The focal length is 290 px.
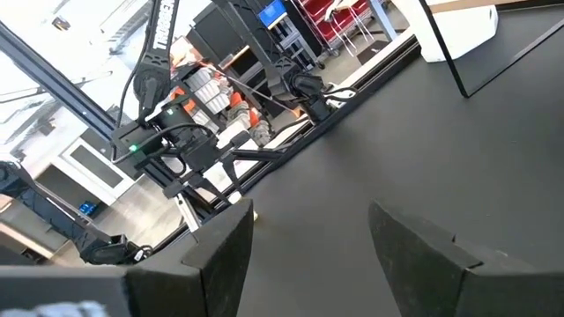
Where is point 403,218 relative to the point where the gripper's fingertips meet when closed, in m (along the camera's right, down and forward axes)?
(0.025, -0.001, -0.025)

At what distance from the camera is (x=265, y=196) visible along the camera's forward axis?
23.56 inches

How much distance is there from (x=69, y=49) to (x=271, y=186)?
4567mm

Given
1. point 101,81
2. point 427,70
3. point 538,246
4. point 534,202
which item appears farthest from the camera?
point 101,81

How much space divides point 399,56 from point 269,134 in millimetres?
2463

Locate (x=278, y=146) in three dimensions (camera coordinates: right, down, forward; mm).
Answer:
(-12, -33, 711)

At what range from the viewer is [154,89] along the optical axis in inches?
18.15

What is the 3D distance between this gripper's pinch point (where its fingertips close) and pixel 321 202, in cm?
35.4

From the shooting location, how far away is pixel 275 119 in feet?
11.662

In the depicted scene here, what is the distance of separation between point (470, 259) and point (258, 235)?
47.1cm

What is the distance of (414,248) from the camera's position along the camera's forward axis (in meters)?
0.075

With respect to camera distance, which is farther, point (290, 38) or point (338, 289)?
point (290, 38)

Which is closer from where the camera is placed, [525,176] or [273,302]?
[525,176]

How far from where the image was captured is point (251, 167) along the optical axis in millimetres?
710

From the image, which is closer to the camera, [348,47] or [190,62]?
[190,62]

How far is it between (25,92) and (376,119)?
14.920ft

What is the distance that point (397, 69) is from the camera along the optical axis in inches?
23.96

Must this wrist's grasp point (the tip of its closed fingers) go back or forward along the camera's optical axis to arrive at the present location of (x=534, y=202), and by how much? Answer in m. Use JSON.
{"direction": "forward", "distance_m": 0.139}

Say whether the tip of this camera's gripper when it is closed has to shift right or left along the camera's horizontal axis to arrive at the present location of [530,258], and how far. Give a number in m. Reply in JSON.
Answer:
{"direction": "right", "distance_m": 0.185}

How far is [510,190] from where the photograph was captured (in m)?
0.270

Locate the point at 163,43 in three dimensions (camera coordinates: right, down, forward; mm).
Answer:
(-203, -198, 480)

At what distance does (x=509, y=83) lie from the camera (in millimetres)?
372

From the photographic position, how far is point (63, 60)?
12.614 ft

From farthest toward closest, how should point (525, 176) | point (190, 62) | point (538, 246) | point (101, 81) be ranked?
point (101, 81) → point (190, 62) → point (525, 176) → point (538, 246)

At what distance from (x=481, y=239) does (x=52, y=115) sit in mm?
5246

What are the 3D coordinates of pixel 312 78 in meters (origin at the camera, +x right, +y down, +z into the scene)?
(0.064, -0.176, 0.615)

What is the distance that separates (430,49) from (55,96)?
2.334ft
